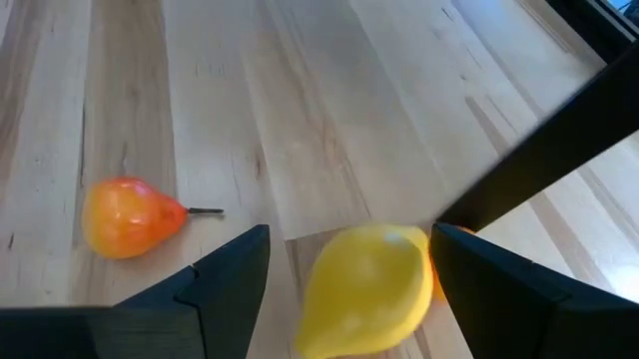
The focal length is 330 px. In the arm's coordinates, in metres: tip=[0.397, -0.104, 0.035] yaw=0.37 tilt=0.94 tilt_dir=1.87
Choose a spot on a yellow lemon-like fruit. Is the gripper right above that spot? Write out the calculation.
Yellow lemon-like fruit: pixel (364, 284)
Going straight down, the gripper lands at: (352, 247)
Error right in the picture ≈ 0.004 m
Error up in the picture ≈ -0.014 m
Picture right, in the arm's axes = (cos(yaw), sin(yaw)) = (cos(0.37), sin(0.37)) = (0.932, 0.362)
Picture up, in the arm's axes = (-sin(yaw), cos(yaw)) = (-0.362, 0.932)
Move = error right * picture right + error up * picture up = 0.004 * (0.932, 0.362) + (-0.014) * (-0.362, 0.932) = (0.009, -0.012) m
Goal = tip + move = (0.397, -0.104) + (0.009, -0.012) = (0.406, -0.116) m
Distance to move = sqrt(0.009^2 + (-0.012)^2) = 0.015 m
Lined up (within 0.02 m)? 0.015 < 0.02, so yes
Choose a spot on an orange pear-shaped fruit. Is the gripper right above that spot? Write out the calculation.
Orange pear-shaped fruit: pixel (125, 216)
Going straight down, the gripper lands at: (352, 247)
Error right in the picture ≈ -0.085 m
Error up in the picture ≈ 0.010 m
Picture right, in the arm's axes = (cos(yaw), sin(yaw)) = (cos(0.37), sin(0.37)) = (0.932, 0.362)
Picture up, in the arm's axes = (-sin(yaw), cos(yaw)) = (-0.362, 0.932)
Move = error right * picture right + error up * picture up = -0.085 * (0.932, 0.362) + 0.010 * (-0.362, 0.932) = (-0.083, -0.021) m
Goal = tip + move = (0.397, -0.104) + (-0.083, -0.021) = (0.314, -0.125) m
Distance to move = sqrt((-0.083)^2 + (-0.021)^2) = 0.086 m
Lined up (within 0.02 m)? 0.086 >= 0.02, so no
